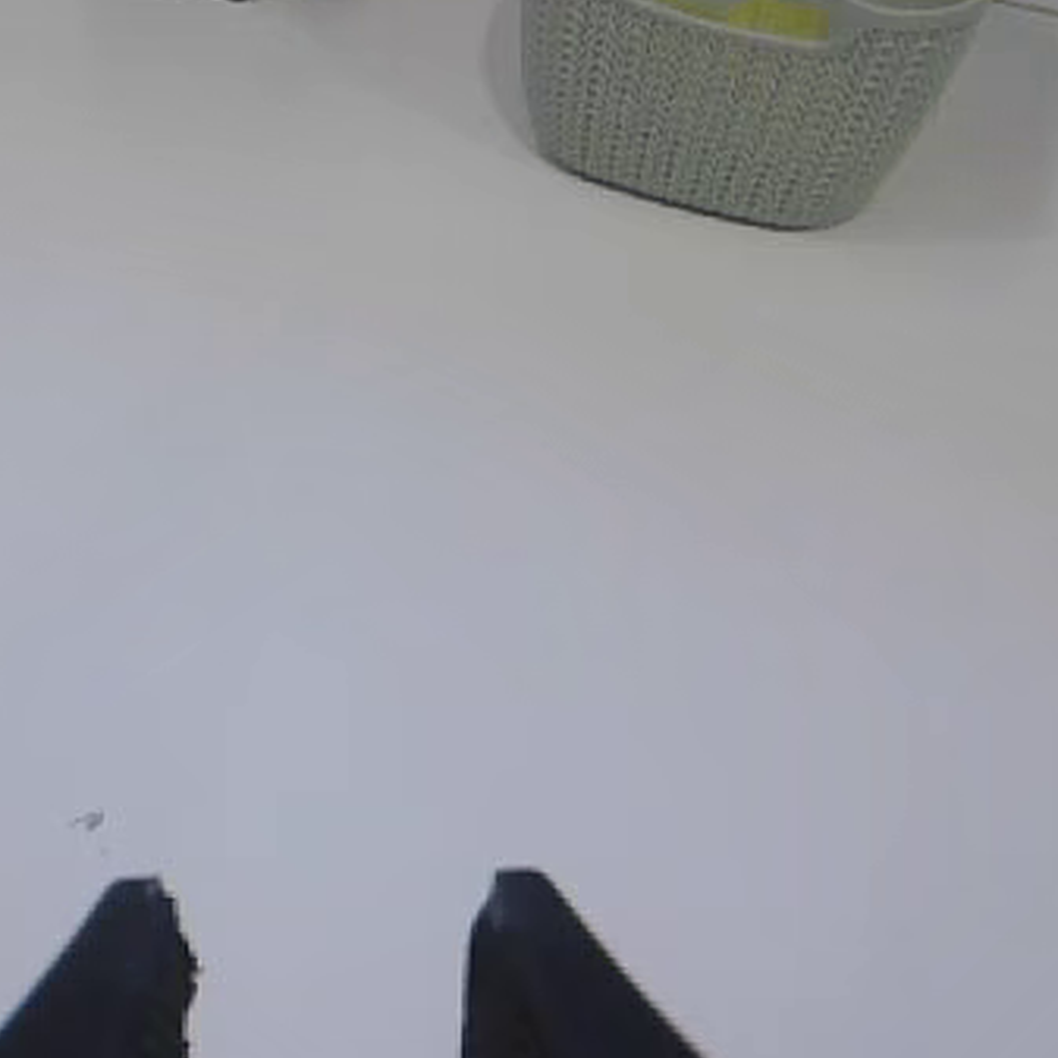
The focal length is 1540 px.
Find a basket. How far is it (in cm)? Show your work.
Location: (742, 61)
Opposite edges: (525, 65), (952, 65)
Apparent size = 952 − 525 = 427 px
Real size ≈ 13.8 cm
Distance from the camera = focal length × real size ÷ apparent size = 1540 × 13.8 ÷ 427 = 49.8 cm
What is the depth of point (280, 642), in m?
0.411
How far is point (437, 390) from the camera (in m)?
0.477
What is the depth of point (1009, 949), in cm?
36.6
